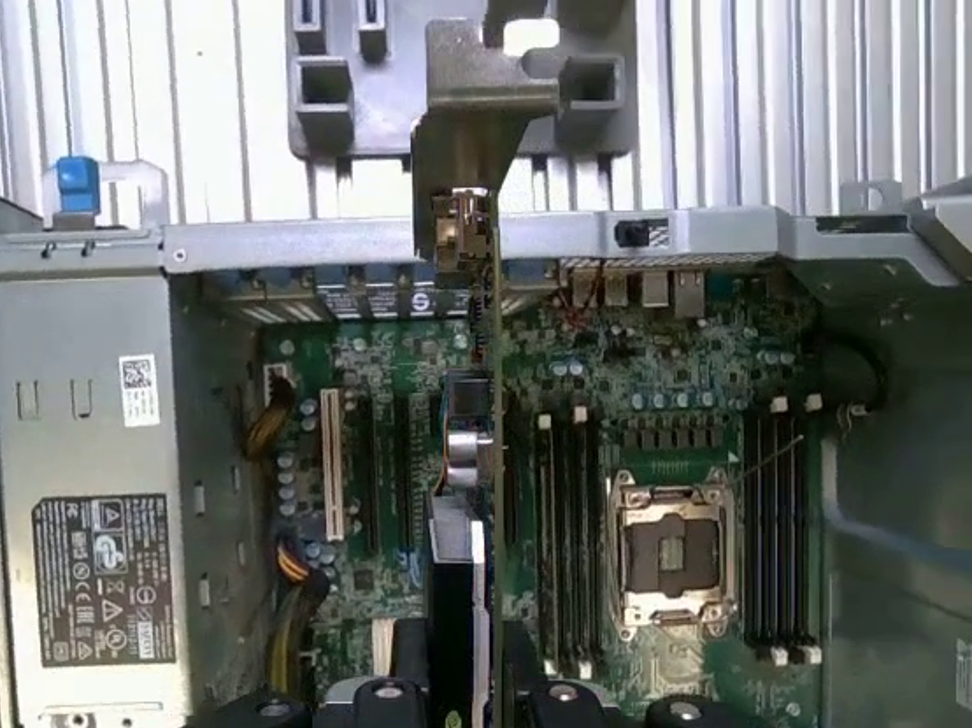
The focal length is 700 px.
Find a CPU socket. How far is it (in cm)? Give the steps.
Position in the image: (669, 544)
Edge pixels: (670, 487), (673, 624)
Apparent size = sqrt((673 - 670)^2 + (624 - 487)^2) = 137 px
Actual size: about 8.1 cm
Distance from the camera = focal length * actual size / apparent size = 700 * 8.1 / 137 = 41.4 cm
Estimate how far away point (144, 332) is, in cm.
25.2
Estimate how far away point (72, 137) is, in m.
0.41
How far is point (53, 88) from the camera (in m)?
0.41
